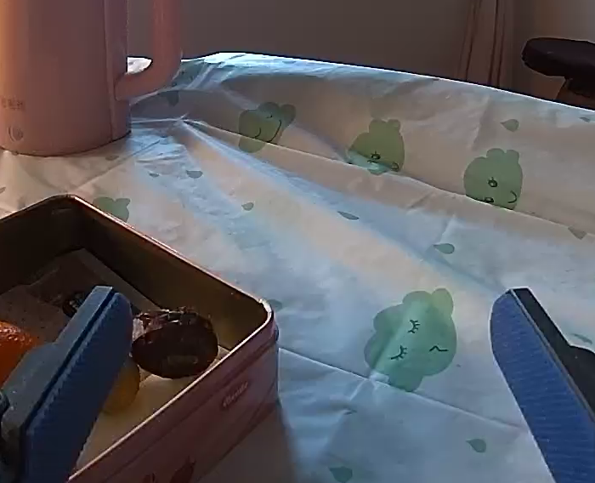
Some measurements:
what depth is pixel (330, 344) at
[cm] 24.5
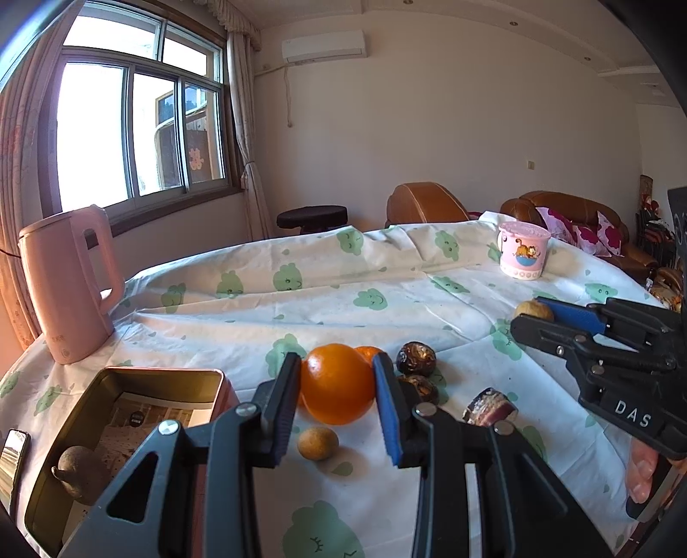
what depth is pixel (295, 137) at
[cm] 217.6
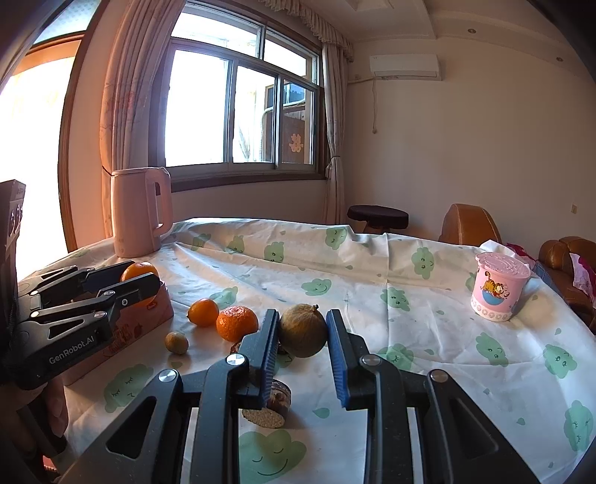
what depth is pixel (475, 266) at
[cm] 34.7
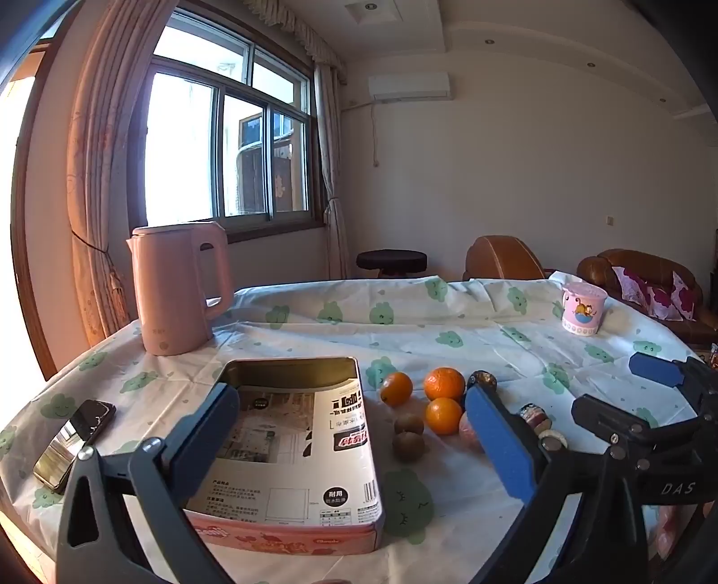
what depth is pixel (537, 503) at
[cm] 4.1
